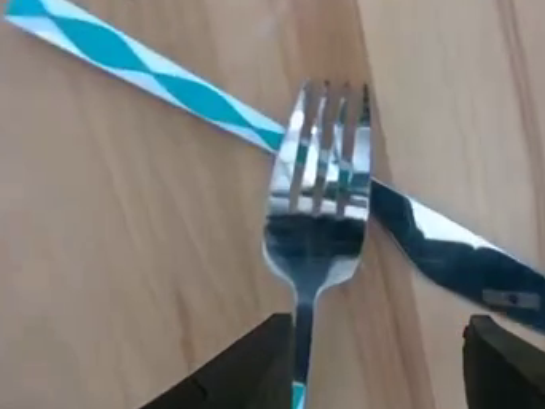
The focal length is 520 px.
Operator: Which way, right or left, would the fork located at <319, 188> travel in the picture if someone kicked it straight away from the utensil located at <458, 258>? Format: JSON
Robot: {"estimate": "left"}
Operator: Reading the picture like a line of English text, which of the striped handle located at <43, 13> or the fork located at <319, 188> would you reach first? Format: JSON
Robot: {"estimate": "the striped handle"}
Operator: Taking image rows numbered from the top, is the row of the striped handle located at <43, 13> minus the row of the utensil located at <458, 258> positive or negative? Format: JSON
Robot: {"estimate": "negative"}
Operator: Which is nearer to bumping into the bottom border of the picture: the fork located at <319, 188> or the striped handle located at <43, 13>? Format: JSON
Robot: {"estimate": "the fork"}
Operator: If you kept only the pixel columns with index above width / 2, would the utensil located at <458, 258> still be visible? Format: JSON
Robot: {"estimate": "yes"}
